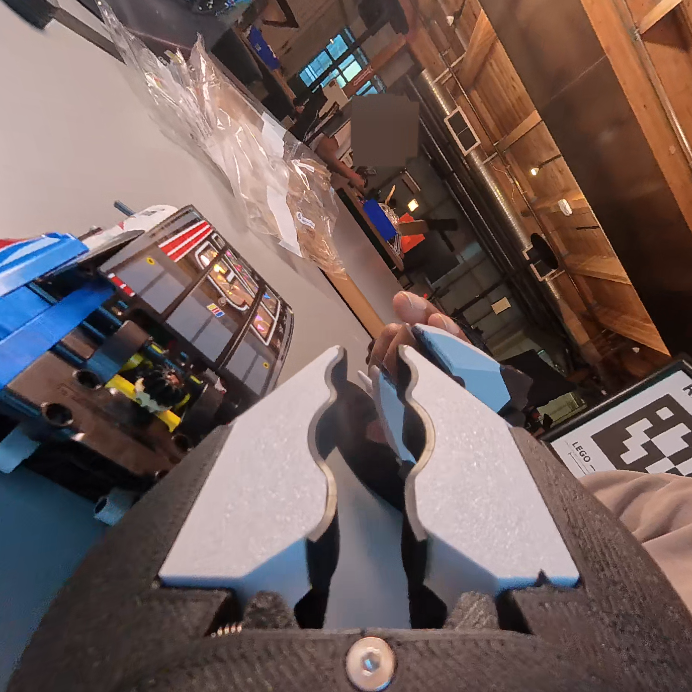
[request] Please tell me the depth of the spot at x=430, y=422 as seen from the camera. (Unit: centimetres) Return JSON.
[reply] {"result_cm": 9.4}
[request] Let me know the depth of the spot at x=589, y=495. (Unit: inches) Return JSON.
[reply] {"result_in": 2.9}
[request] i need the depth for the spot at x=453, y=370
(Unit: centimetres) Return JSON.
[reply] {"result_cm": 17.6}
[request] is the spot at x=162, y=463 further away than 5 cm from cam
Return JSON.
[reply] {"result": true}
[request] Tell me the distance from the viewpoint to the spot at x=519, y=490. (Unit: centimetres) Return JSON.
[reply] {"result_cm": 7.4}
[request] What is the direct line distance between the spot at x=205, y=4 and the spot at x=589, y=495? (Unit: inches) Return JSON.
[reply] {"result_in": 28.8}
